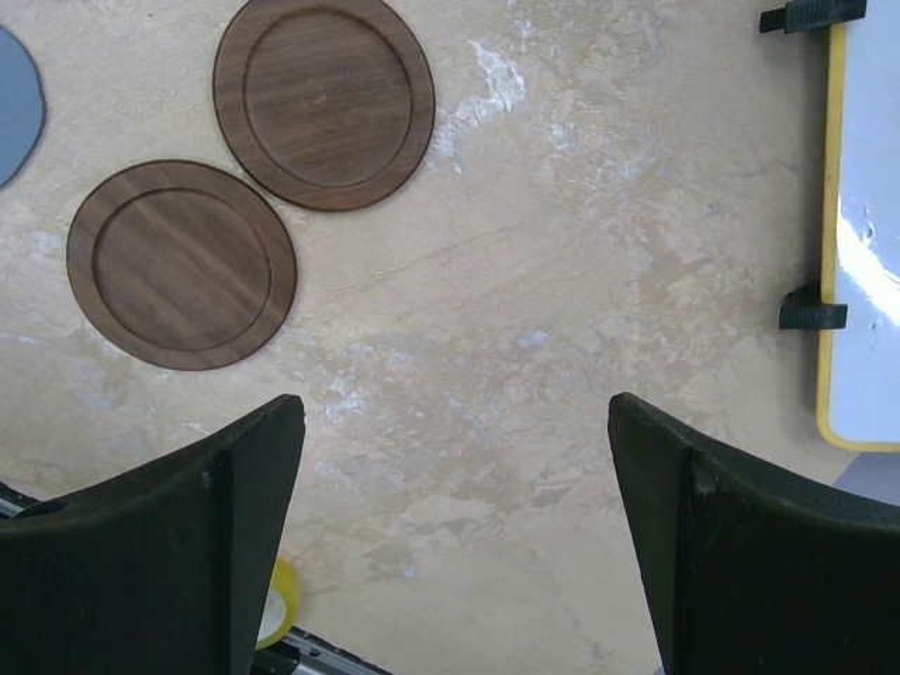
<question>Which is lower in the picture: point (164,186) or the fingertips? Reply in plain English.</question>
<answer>The fingertips are lower in the picture.</answer>
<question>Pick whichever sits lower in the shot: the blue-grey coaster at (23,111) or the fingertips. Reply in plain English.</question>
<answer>In the shot, the fingertips appear lower than the blue-grey coaster at (23,111).</answer>
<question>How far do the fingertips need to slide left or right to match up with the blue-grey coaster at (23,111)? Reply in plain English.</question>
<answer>To line the gripper up with the blue-grey coaster, it needs to move 6.5 in left.</answer>
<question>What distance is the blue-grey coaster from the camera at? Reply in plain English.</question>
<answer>The blue-grey coaster has a depth from the camera of 8.2 in.</answer>
